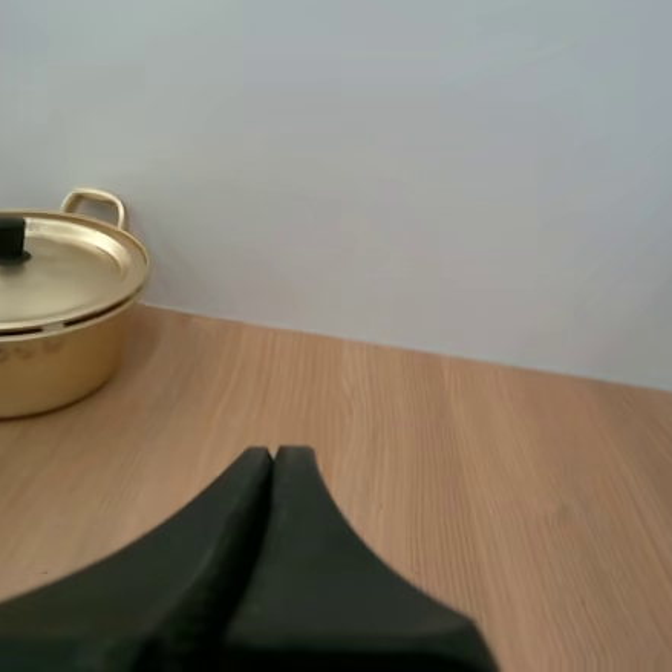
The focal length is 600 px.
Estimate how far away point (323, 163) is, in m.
0.429
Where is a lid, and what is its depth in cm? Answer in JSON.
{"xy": [16, 270], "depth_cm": 34.9}
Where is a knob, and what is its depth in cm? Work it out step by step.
Pixel: (6, 228)
Opposite edges: (5, 216), (5, 265)
Size in pixels = 265 - 216 = 49 px
Real size ≈ 2.9 cm
Distance from the camera = focal length * real size / size in pixels = 600 * 2.9 / 49 = 35.5 cm
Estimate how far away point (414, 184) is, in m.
0.433
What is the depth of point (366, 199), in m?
0.441
